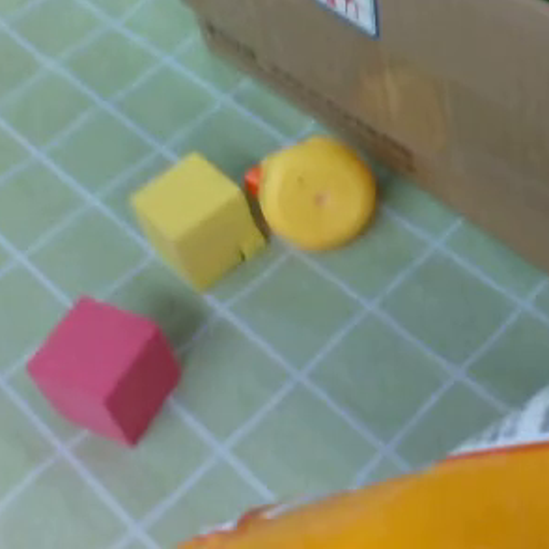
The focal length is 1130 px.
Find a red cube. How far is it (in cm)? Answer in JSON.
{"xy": [107, 370], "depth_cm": 40.7}
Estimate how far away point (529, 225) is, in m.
0.430
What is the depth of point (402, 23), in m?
0.402
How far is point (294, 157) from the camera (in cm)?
45.8
